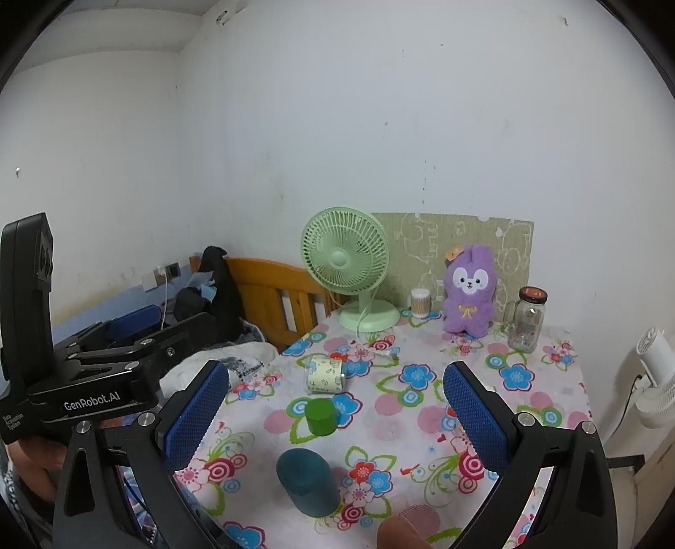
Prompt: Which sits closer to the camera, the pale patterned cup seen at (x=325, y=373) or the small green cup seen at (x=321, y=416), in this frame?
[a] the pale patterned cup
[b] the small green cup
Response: b

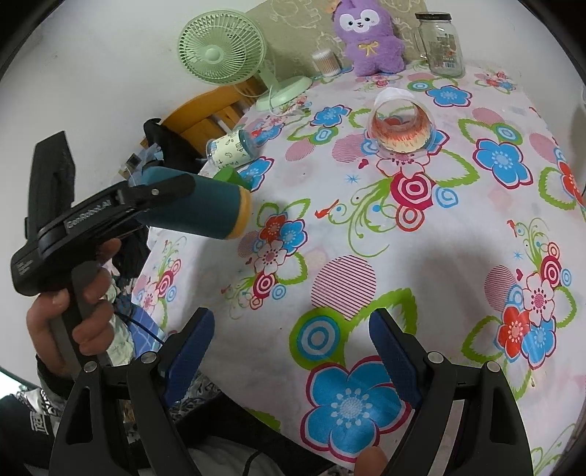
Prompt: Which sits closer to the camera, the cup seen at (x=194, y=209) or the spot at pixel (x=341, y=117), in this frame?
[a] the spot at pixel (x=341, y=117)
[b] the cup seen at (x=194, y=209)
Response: b

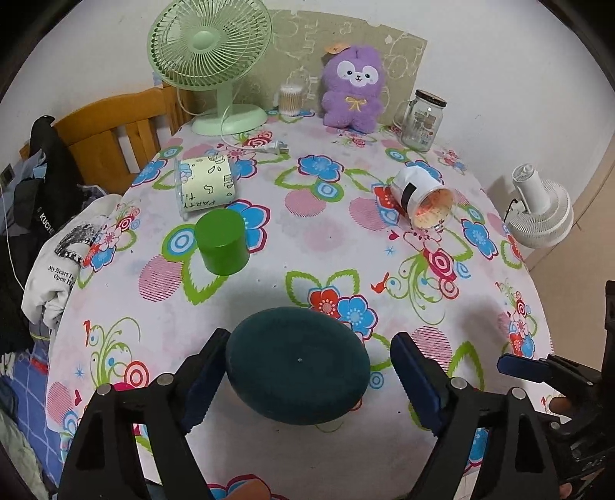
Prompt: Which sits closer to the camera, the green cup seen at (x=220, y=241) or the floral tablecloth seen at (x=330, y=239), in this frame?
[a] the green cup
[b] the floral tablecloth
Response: a

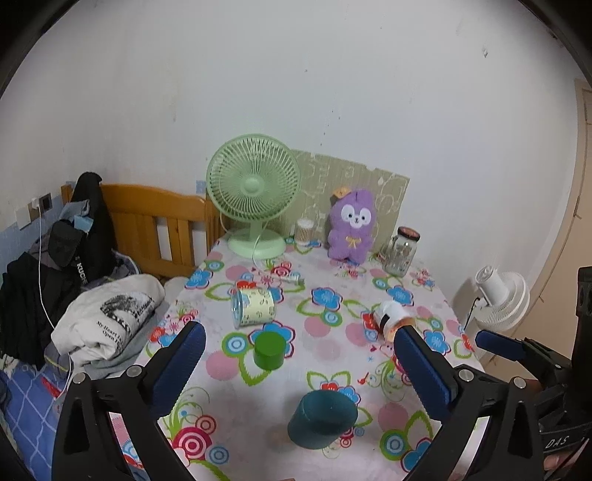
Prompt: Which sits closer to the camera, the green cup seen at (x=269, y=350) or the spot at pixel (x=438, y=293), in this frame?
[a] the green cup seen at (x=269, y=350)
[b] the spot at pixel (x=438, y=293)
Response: a

